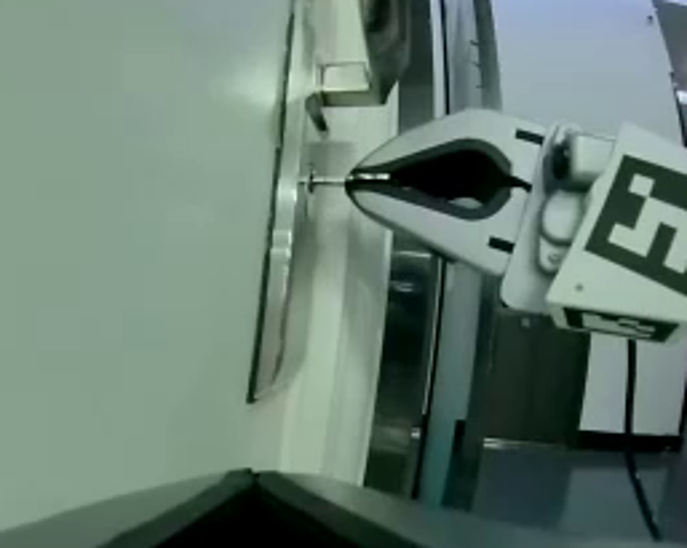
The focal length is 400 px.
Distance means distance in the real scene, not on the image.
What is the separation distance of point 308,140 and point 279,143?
0.029m

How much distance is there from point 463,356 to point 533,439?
10.125 ft

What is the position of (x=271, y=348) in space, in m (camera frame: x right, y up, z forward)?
(-0.039, -0.042, 0.220)

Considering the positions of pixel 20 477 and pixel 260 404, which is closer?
pixel 20 477

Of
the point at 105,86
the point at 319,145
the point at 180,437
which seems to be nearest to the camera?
the point at 105,86

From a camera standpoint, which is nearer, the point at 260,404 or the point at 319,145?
the point at 260,404

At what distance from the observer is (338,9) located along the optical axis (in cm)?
31.6

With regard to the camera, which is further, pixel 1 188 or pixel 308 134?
pixel 308 134

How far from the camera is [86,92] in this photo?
8.4 centimetres

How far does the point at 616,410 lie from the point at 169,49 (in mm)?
3965

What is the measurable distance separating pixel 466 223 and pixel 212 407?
0.165 meters

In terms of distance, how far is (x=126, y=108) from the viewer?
0.101 metres

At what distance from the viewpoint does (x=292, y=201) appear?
0.227m

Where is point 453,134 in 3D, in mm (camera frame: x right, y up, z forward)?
(66, 81, 234)

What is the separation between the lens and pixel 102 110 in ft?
0.299

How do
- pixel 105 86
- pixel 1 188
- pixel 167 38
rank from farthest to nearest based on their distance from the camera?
pixel 167 38, pixel 105 86, pixel 1 188

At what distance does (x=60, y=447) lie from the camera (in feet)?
0.276

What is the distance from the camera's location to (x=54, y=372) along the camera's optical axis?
0.083 metres

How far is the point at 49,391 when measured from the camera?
0.081 m

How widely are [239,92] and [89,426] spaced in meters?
0.153

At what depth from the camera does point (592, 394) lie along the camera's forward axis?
10.225 feet

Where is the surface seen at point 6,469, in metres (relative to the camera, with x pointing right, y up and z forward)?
(-0.074, -0.047, 0.067)
